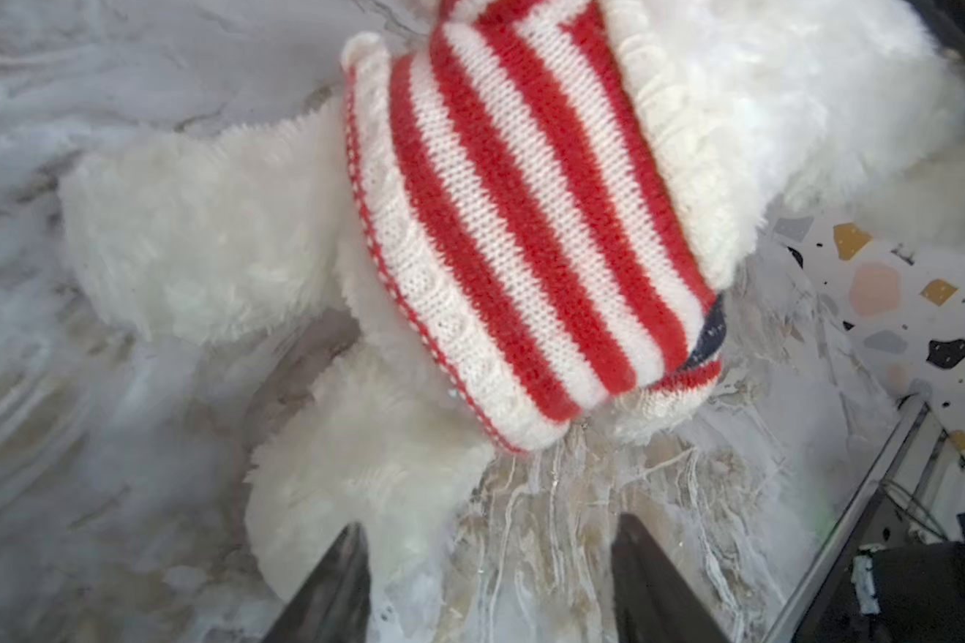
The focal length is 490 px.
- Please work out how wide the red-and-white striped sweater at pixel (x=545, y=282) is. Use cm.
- It's about 7.0 cm across.
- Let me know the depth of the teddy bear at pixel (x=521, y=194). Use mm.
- I'd say 116 mm.
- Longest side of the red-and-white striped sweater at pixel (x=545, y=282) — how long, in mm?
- It comes to about 108 mm.
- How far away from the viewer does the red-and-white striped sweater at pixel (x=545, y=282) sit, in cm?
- Roughly 11.8 cm.
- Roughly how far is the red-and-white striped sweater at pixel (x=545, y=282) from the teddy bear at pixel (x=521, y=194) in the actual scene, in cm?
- Just about 2.0 cm.
